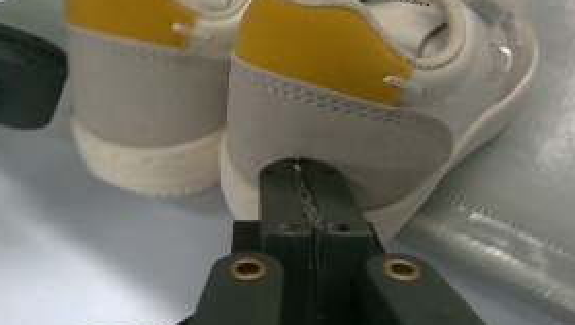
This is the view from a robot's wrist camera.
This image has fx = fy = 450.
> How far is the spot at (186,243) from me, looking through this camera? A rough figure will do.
16 cm
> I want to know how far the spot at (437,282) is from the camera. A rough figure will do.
7 cm
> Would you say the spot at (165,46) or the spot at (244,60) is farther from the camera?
the spot at (165,46)
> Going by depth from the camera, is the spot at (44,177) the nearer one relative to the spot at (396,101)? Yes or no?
no
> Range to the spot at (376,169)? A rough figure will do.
10 cm
